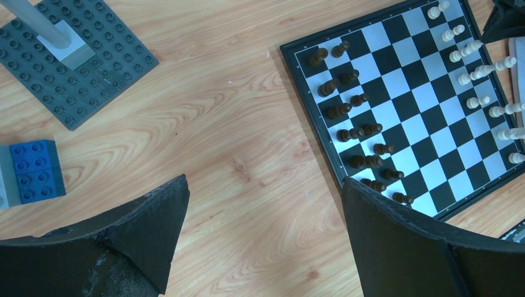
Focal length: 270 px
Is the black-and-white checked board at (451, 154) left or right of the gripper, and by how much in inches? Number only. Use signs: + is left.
-10.7
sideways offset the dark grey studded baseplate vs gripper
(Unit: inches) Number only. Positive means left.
8.6
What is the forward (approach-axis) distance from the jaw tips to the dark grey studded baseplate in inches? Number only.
6.3
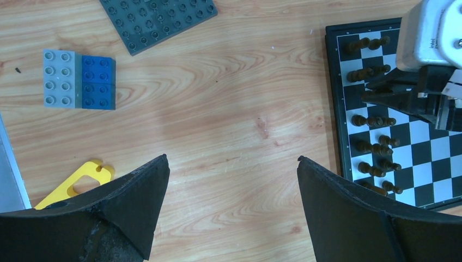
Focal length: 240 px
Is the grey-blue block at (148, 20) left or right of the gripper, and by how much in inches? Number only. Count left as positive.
4.3
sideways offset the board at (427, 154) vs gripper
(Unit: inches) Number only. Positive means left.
-12.2
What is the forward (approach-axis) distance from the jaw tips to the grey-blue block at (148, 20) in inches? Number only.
8.5
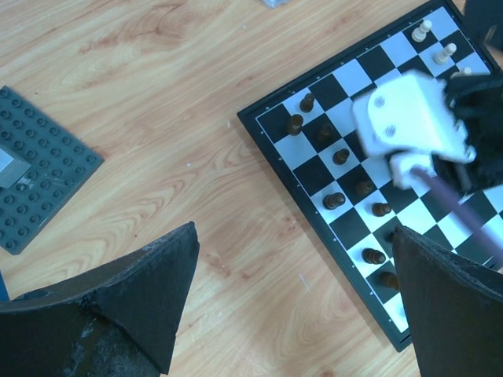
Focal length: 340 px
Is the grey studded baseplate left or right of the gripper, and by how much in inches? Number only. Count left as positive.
11.5
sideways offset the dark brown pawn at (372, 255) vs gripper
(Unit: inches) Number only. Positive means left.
-3.2
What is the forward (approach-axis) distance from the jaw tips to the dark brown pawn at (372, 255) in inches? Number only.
3.8
